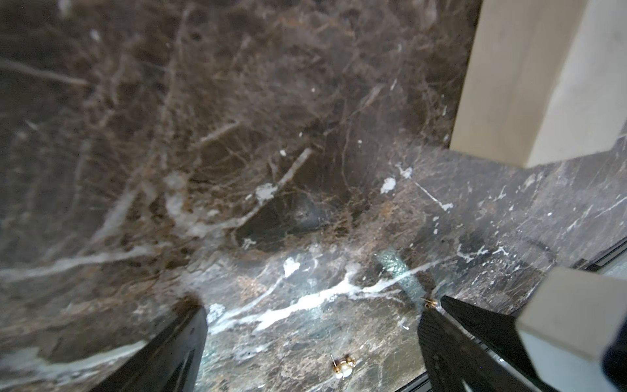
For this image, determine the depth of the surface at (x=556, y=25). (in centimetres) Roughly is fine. 7 cm
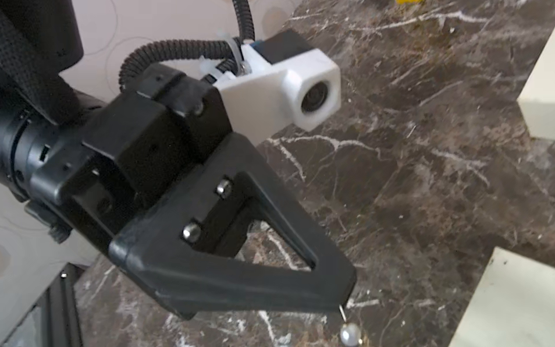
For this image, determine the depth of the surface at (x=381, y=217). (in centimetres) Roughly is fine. 30 cm
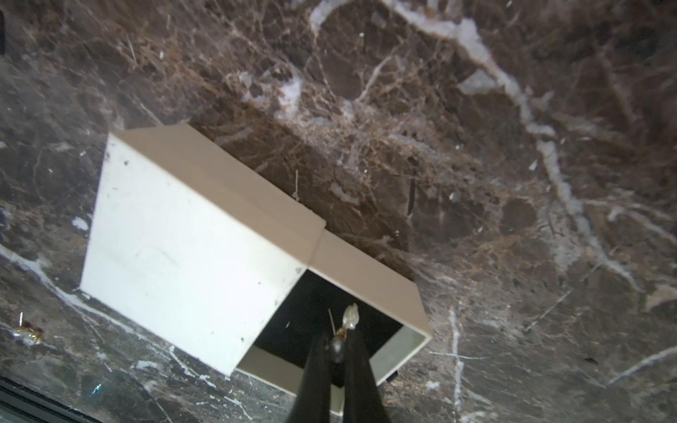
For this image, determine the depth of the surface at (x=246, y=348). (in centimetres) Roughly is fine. 11 cm
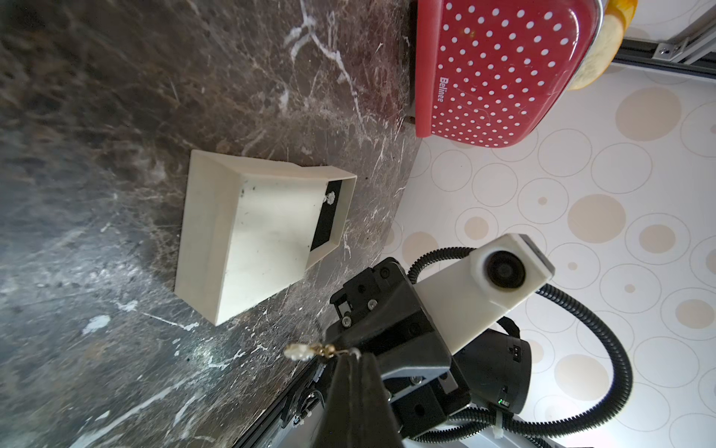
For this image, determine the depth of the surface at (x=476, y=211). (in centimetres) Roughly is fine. 67 cm
